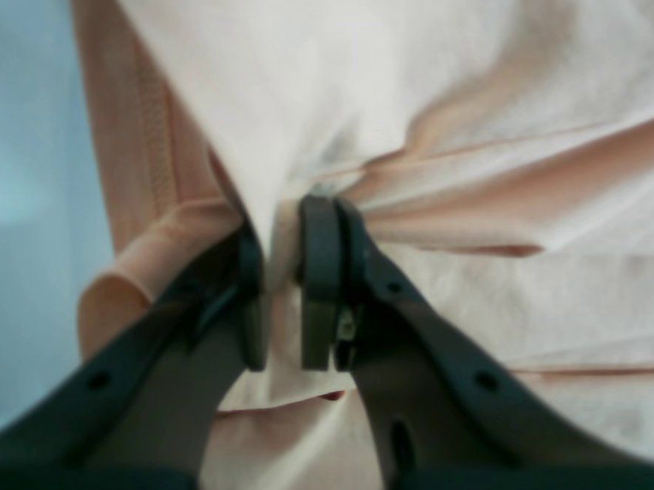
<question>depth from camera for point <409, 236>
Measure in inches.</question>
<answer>5.0</answer>
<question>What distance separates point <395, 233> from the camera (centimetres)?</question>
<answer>12.6</answer>
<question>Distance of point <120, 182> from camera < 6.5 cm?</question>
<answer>No.</answer>
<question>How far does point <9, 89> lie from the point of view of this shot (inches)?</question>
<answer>3.7</answer>
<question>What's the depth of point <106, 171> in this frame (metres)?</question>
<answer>0.101</answer>
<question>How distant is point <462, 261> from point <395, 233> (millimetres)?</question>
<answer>28</answer>
